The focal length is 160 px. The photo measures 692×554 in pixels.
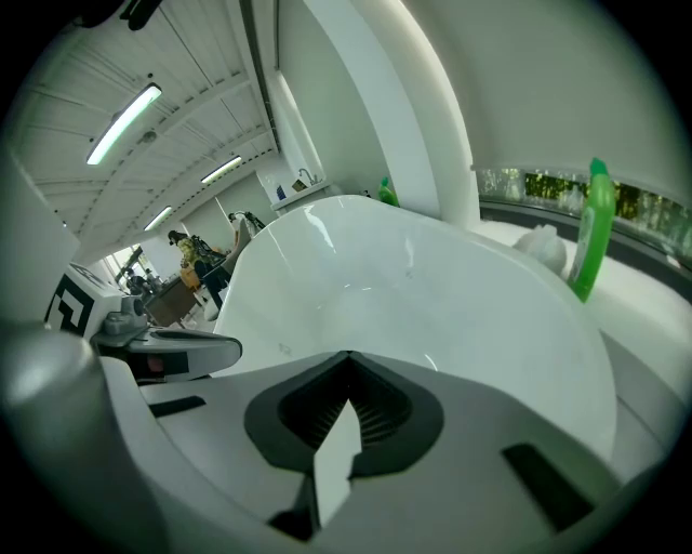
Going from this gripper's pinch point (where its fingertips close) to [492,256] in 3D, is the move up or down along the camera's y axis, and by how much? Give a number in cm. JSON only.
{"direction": "up", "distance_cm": 8.4}

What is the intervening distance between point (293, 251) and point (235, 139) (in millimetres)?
3696

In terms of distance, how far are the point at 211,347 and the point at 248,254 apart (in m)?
0.710

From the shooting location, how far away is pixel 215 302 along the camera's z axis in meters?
0.670

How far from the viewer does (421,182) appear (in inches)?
16.10

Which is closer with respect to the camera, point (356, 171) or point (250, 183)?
point (356, 171)

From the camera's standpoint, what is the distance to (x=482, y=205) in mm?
481

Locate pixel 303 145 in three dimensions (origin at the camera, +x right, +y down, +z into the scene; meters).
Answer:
(-0.498, -1.448, 1.524)

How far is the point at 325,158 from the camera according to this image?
1.425 m

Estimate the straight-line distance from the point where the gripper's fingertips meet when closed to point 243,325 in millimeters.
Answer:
418

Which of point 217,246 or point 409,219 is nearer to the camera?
point 409,219

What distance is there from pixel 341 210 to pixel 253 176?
16.207 feet

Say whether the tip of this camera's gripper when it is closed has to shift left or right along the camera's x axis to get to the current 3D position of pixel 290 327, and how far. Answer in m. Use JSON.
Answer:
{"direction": "left", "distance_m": 0.232}

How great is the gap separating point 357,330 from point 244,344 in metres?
0.473

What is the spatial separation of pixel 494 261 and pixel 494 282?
0.040 m

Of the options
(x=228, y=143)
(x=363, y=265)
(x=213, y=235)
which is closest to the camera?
(x=363, y=265)

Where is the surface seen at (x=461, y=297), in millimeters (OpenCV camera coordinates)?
(264, 52, 338)

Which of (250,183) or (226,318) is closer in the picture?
(226,318)

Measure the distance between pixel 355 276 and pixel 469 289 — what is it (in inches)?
26.82

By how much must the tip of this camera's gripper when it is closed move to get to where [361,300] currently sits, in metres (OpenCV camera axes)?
(0.080, 0.081, 0.753)

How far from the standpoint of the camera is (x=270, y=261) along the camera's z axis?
0.817 meters

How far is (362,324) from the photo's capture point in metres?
0.734

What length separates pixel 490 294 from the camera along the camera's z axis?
0.250m

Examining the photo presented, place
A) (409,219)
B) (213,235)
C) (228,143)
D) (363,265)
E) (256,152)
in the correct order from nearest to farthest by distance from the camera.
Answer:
1. (409,219)
2. (363,265)
3. (228,143)
4. (256,152)
5. (213,235)

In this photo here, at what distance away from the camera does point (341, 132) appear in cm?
91.2

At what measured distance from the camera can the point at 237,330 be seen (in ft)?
1.198

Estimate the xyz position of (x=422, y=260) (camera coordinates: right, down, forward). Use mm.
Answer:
(215, -43, 450)
